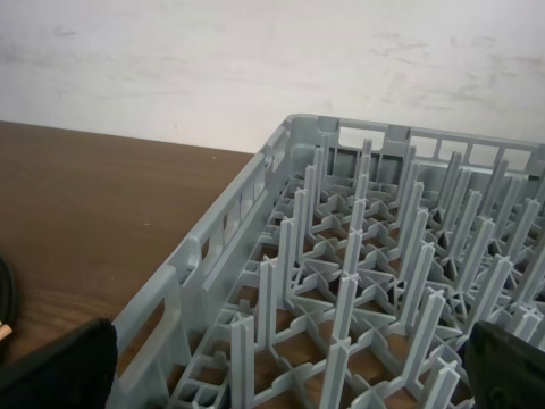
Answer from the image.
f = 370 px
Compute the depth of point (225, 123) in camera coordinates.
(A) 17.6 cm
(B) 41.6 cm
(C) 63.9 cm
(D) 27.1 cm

(C) 63.9 cm

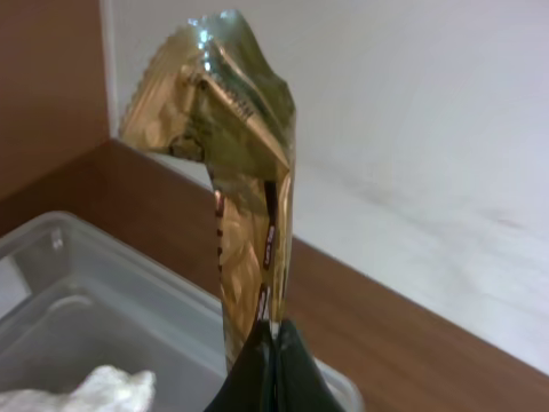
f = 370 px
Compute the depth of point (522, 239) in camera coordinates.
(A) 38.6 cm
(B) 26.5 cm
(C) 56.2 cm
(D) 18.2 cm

(A) 38.6 cm

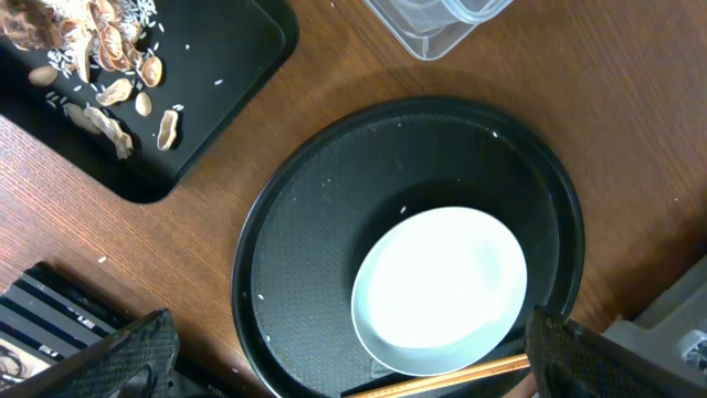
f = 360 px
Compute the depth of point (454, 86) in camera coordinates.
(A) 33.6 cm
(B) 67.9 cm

(A) 33.6 cm

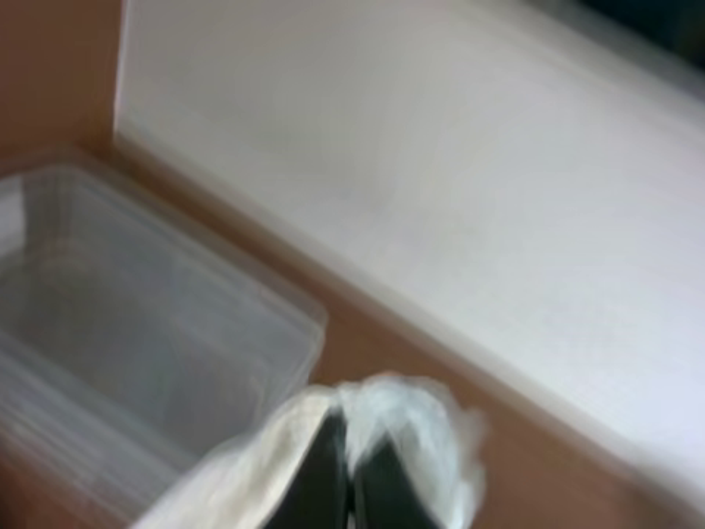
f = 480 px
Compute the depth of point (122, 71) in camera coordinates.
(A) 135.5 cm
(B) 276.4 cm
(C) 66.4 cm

(C) 66.4 cm

